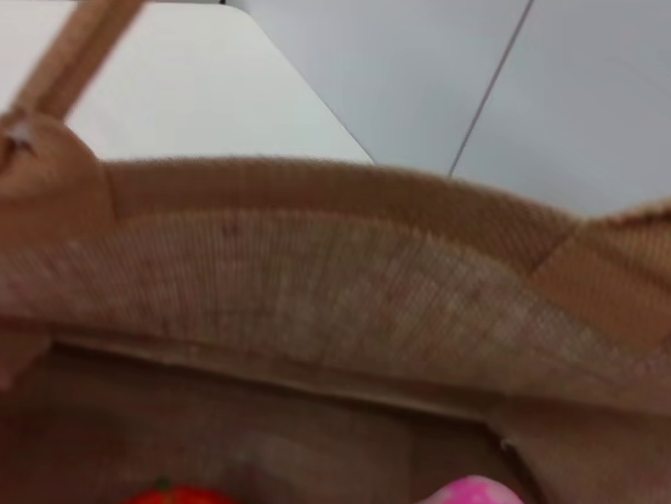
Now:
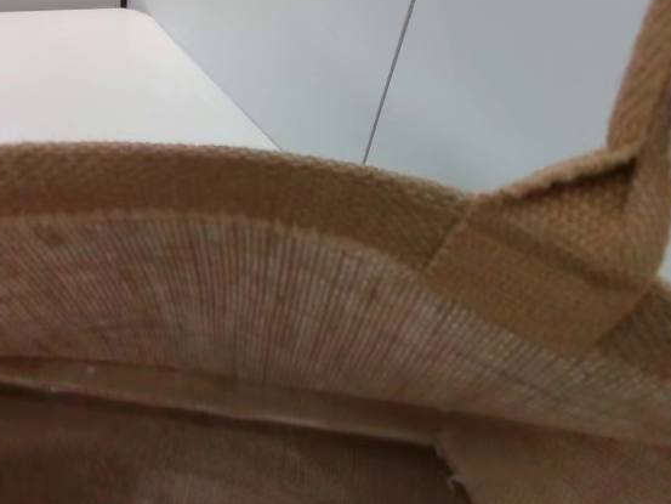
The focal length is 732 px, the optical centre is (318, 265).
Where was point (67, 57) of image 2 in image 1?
[175, 50]
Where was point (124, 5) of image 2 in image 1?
[223, 1]
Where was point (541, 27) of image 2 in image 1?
[645, 58]
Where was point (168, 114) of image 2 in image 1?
[266, 110]
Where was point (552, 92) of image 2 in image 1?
[650, 120]
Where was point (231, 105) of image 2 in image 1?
[323, 103]
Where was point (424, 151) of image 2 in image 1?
[515, 163]
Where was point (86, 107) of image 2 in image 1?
[194, 99]
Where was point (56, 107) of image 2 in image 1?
[167, 98]
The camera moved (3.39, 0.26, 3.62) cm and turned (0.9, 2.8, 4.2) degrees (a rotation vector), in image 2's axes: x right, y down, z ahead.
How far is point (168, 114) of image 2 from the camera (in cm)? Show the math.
Match in image 1: (266, 110)
Lens distortion: small
Corrected for the turn = (266, 110) rotated by (-0.9, -2.8, -4.2) degrees = (219, 127)
Parallax in x = 219 - 168 = 51 px
Pixels from centre = 219 - 318 = -99 px
Depth = (focal length · move right - pixels from centre · move ahead) / parallax = (732 · 3.39 - (-99) · 3.62) / 51 = (2481.48 - (-358.38)) / 51 = 2839.86 / 51 = 55.7 cm
